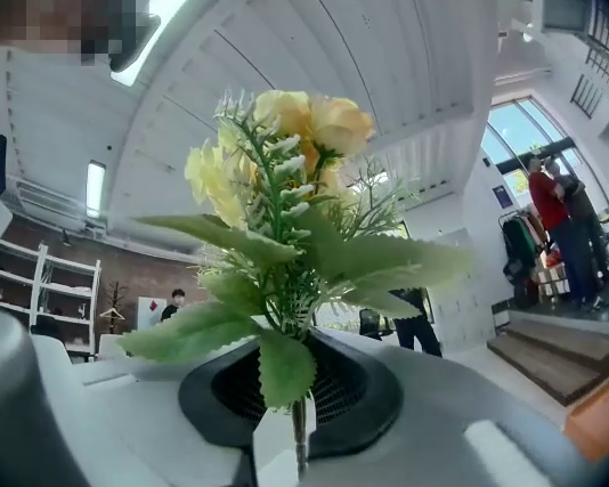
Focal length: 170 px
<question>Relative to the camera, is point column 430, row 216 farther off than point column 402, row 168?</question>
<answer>Yes</answer>
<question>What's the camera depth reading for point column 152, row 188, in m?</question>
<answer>About 1.88 m</answer>
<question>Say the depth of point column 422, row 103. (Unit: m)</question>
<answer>About 1.40 m</answer>
